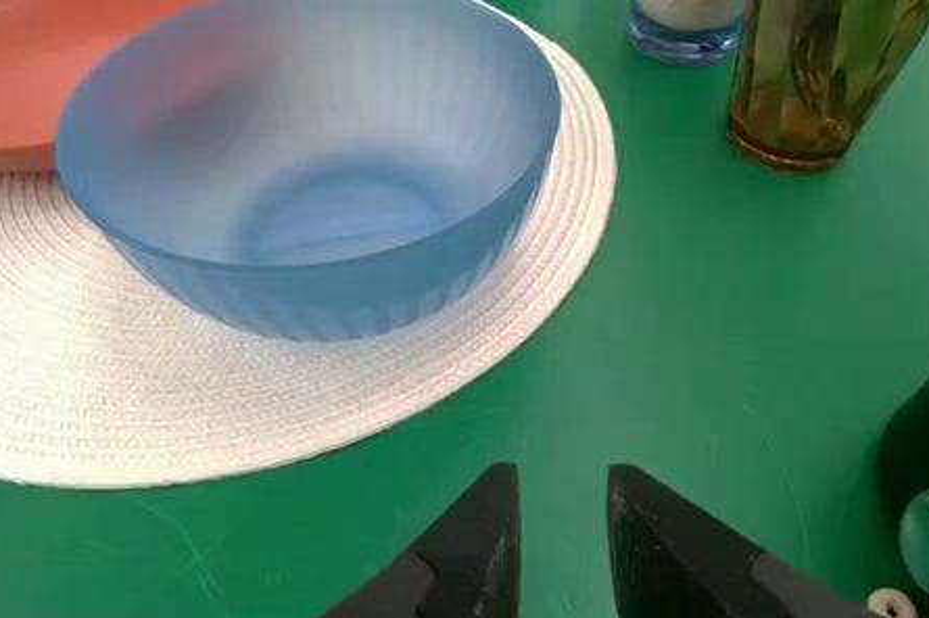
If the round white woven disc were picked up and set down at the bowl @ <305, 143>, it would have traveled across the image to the right.
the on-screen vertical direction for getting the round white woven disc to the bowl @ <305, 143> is up
